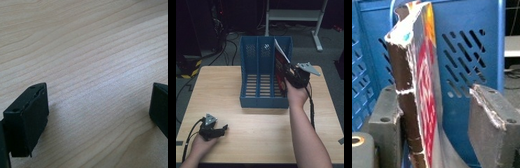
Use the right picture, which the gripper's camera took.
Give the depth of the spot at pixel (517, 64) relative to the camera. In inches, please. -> 81.9 inches from the camera.
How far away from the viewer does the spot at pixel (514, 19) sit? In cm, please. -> Its depth is about 170.5 centimetres.
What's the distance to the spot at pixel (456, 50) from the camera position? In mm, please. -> Somewhere near 282 millimetres.
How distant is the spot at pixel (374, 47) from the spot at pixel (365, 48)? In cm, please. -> approx 1.2 centimetres
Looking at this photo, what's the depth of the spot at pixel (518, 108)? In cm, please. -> The depth is 161.4 centimetres.
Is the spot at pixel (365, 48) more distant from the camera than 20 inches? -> no
